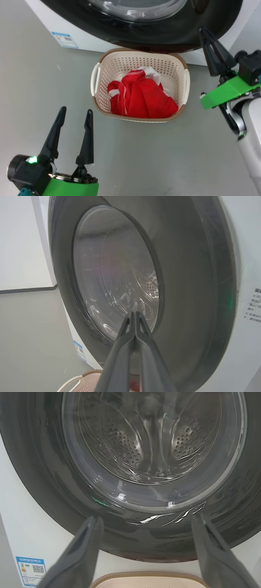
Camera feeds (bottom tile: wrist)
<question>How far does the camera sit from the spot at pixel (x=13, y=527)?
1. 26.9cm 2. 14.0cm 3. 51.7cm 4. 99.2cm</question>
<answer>3</answer>
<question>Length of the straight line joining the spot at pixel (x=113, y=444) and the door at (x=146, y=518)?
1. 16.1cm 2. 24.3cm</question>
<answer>1</answer>
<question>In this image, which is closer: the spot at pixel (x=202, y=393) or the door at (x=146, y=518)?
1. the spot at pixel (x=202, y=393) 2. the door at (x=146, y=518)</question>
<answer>1</answer>
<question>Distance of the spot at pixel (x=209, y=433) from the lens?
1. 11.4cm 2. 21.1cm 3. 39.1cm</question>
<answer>3</answer>
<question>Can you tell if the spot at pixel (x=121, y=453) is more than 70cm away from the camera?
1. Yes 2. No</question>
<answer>2</answer>
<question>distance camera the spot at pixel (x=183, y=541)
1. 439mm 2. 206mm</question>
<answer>1</answer>
